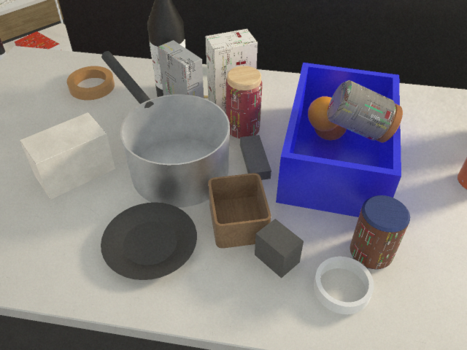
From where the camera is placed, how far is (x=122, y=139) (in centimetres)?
83.4

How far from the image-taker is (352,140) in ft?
3.293

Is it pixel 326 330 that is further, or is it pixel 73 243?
pixel 73 243

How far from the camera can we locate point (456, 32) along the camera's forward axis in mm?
1351

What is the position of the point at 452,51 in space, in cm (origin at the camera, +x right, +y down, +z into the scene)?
(65.1, -36.8, 139.4)

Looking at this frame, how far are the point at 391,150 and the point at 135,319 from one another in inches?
20.35

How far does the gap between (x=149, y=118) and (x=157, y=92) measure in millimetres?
169

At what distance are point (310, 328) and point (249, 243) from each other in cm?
17.8

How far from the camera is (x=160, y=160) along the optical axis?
37.70 inches

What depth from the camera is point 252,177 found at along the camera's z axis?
852 mm

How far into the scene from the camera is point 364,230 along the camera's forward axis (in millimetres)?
733

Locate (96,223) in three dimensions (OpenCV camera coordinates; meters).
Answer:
(-0.248, 0.088, 0.848)

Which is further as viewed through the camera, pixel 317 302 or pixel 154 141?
pixel 154 141

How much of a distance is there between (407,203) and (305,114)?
12.17 inches

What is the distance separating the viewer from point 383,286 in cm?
76.0

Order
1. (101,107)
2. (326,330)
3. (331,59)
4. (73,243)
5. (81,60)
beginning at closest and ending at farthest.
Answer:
(326,330), (73,243), (101,107), (81,60), (331,59)

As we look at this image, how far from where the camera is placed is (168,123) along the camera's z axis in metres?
0.971
